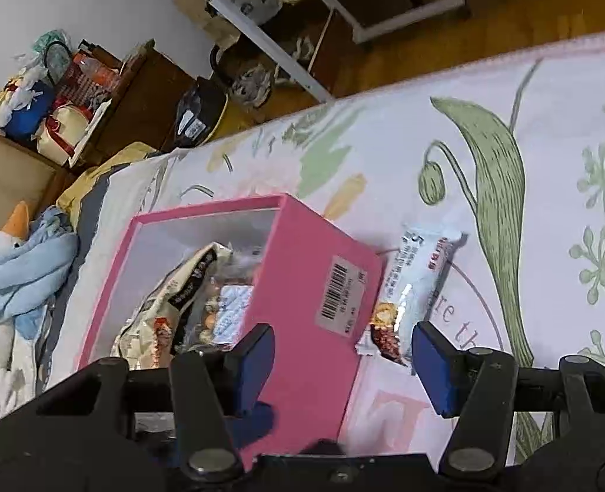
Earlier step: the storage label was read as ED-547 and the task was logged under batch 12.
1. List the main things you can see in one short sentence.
There is an open pink box holding packaged items, a small wrapped packet, a leaf-patterned bed cover, gripper fingers, shoes on the floor and a cluttered wooden cabinet.
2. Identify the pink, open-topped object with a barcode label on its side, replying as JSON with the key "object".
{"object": "box"}
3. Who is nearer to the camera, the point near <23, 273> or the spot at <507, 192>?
spot at <507, 192>
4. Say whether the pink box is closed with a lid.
No, it's open.
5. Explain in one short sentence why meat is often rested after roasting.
Resting lets the juices redistribute so that less is lost when the meat is cut.
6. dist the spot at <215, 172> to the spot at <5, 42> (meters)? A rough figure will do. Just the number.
1.32
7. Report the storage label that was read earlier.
ED-547
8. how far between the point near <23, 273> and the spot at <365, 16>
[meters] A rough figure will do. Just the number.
1.22
